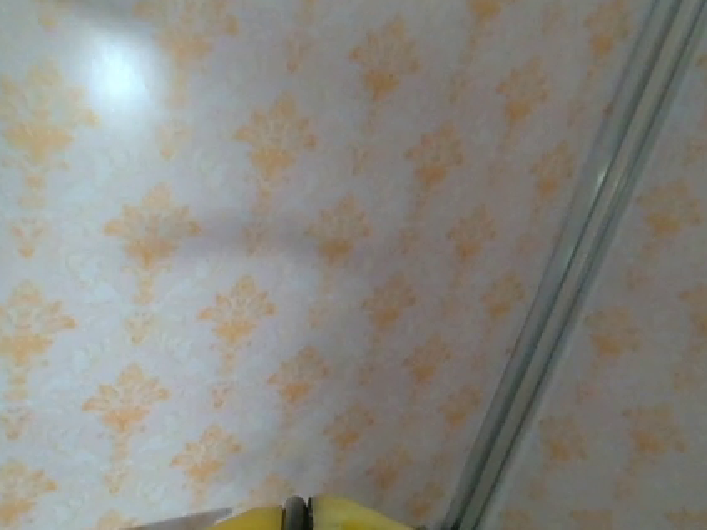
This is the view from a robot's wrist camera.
(1) For pixel (106, 77) and pixel (40, 480), whose distance to the camera is larger?
Solution: pixel (40, 480)
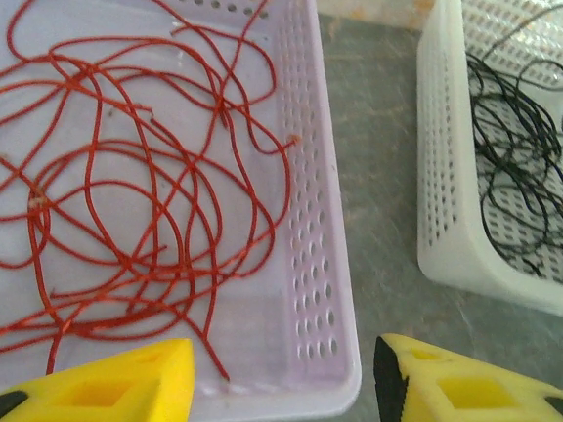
(2) For pixel (327, 178) and pixel (149, 71), whose distance to the camera is larger?
Solution: pixel (149, 71)
